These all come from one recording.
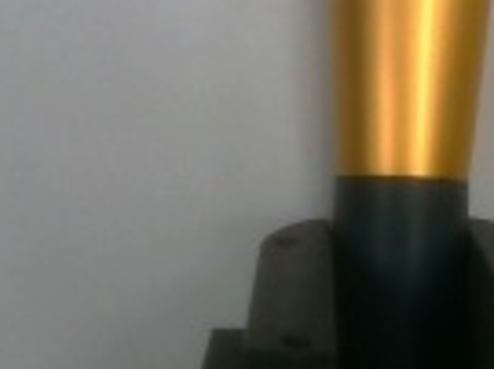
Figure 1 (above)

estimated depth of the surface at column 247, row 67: 11.6cm
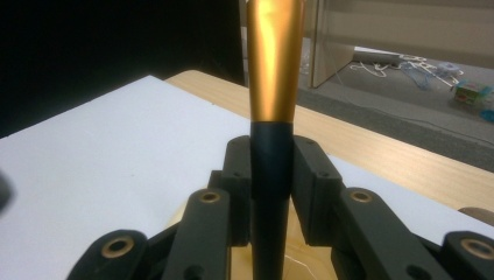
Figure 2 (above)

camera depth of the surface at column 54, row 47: 65.5cm
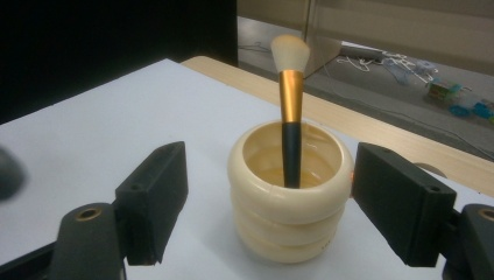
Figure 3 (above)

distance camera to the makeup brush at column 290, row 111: 22.0cm
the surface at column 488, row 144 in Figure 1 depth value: 11.3cm
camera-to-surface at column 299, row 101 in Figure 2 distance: 173.4cm
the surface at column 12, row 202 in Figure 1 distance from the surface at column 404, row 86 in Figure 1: 6.4cm
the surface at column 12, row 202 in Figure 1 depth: 12.0cm
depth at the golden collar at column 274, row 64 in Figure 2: 7.9cm
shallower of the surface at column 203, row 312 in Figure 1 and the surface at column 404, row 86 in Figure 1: the surface at column 404, row 86 in Figure 1
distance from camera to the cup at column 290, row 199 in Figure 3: 17.6cm
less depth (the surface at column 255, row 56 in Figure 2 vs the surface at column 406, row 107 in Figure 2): the surface at column 255, row 56 in Figure 2
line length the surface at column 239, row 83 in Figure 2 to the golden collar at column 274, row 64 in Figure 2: 139.0cm
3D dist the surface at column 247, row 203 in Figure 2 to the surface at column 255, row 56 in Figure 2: 4.6cm
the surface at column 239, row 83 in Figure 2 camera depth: 143.6cm
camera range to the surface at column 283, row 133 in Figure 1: 11.5cm
